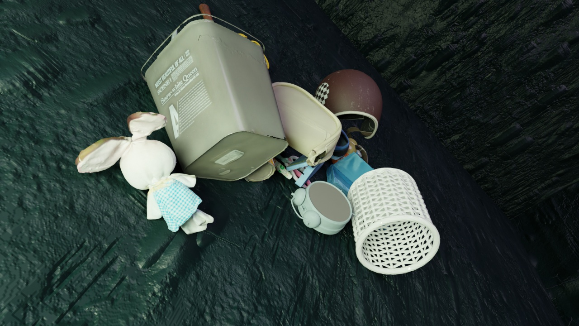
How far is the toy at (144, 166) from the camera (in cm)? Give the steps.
Edges: (131, 114), (189, 234)
Actual span ≈ 19.4 cm
Span in pixels = sqrt((189 - 131)^2 + (234 - 114)^2) = 133 px
Focal length ≈ 420 px
Depth = focal length * actual span / span in pixels = 420 * 19.4 / 133 = 61.3 cm
